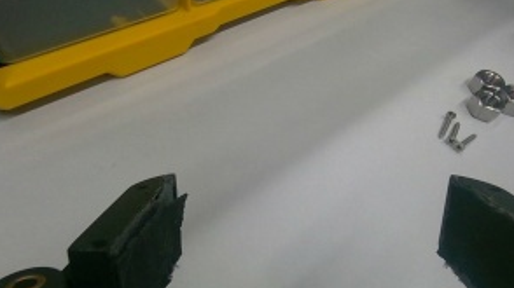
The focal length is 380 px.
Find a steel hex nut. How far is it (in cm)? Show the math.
Pixel: (485, 102)
Edges: (474, 117), (497, 93)
Span in pixels = sqrt((497 - 474)^2 + (117 - 93)^2) = 33 px
Actual span ≈ 2.3 cm
Depth = focal length * actual span / span in pixels = 380 * 2.3 / 33 = 26.5 cm
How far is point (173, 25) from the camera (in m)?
0.252
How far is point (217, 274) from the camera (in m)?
0.180
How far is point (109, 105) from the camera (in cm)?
23.6
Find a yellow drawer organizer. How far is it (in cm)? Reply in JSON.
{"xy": [32, 28], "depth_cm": 20.4}
